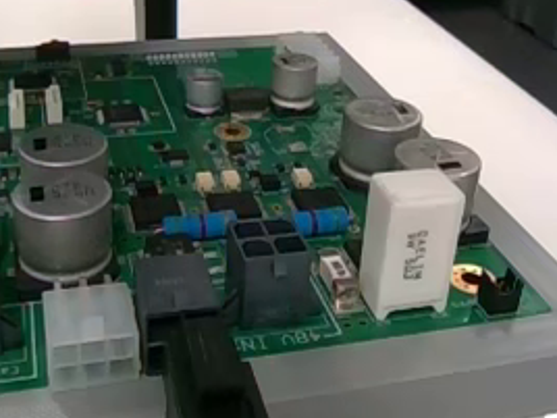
Actual length of the white block at pixel (414, 233), please. Answer in centimeters. Digits only. Answer: 2.5
Edge to edge, how wide is the white block at pixel (414, 233)? Answer in centimeters. Digits only. Answer: 1.6
Say which is more distant from the camera: the black socket at pixel (181, 281) or the green circuit board at pixel (233, 161). Answer: green circuit board
